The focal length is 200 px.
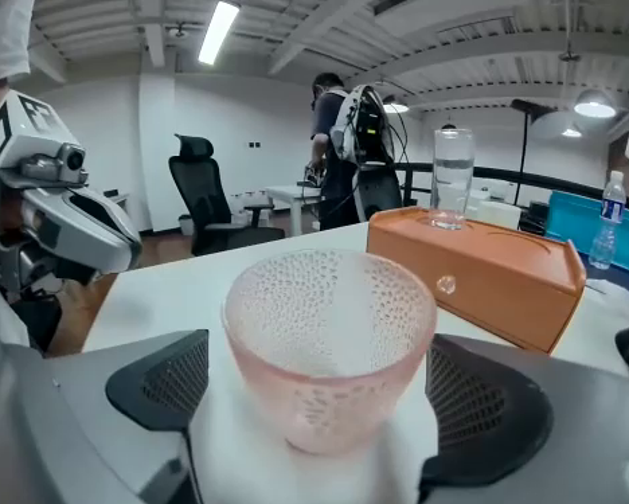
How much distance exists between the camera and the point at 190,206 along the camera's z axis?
3.487 feet

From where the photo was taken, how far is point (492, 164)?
146.51 inches

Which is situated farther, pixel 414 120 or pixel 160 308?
pixel 414 120

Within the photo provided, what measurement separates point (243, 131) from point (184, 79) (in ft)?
4.65

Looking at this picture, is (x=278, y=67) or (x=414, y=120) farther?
(x=414, y=120)

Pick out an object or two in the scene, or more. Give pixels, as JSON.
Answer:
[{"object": "cup", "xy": [327, 342]}, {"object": "glass", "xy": [450, 178]}]

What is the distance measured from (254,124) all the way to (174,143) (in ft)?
4.86

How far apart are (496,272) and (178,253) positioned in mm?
2996

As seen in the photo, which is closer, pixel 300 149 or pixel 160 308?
pixel 160 308

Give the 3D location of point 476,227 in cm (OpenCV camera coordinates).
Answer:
(23.1, -3.1, 24.5)

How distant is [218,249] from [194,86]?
3.50 meters

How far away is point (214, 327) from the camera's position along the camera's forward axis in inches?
7.27

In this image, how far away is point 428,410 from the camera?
10.9cm

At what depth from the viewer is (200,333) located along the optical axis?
0.08 meters

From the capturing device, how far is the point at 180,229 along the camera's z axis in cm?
308.8

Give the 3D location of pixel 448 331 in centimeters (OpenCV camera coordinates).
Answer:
(12.9, 7.9, 17.3)

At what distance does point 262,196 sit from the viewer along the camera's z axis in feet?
12.14

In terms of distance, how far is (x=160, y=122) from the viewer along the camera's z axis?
233.5 centimetres
